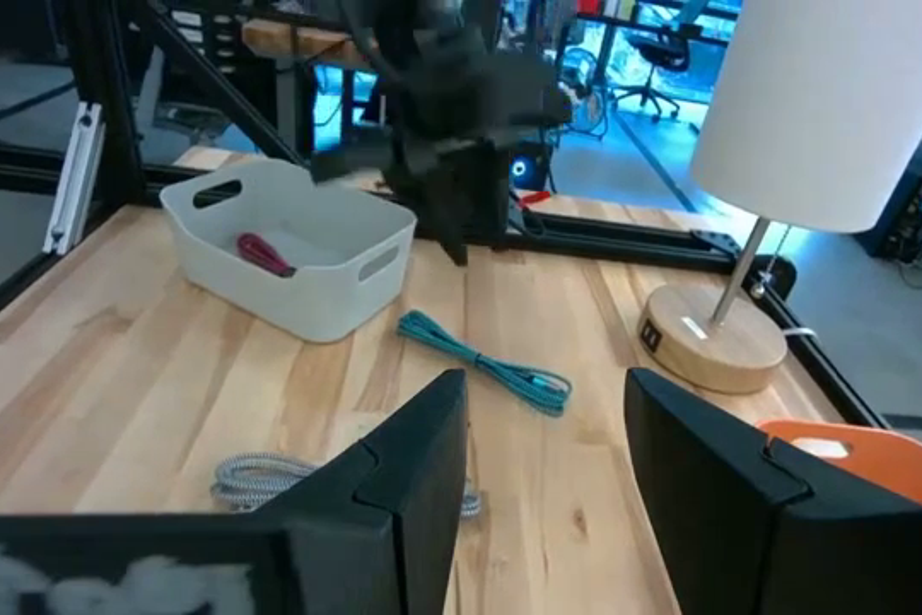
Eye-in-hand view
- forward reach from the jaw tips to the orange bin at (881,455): 0.209 m
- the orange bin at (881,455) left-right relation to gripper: Right
